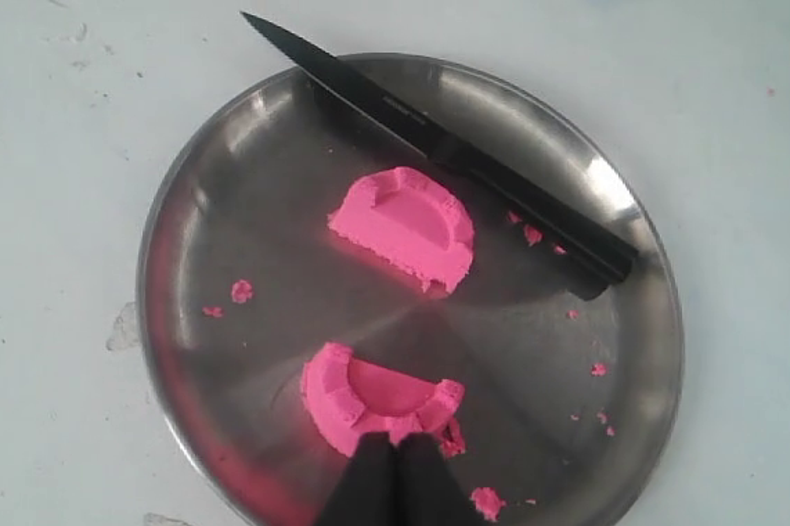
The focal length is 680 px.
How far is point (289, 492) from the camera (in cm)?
28.4
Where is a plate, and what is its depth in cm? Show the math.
Pixel: (246, 197)
Edge pixels: (139, 277), (681, 337)
Size in the image = sqrt((681 - 139)^2 + (337 - 277)^2) = 545 px
Actual size: about 26.9 cm
Distance from the camera = focal length * actual size / size in the image = 680 * 26.9 / 545 = 33.6 cm
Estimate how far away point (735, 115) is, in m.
0.46
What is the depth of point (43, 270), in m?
0.29
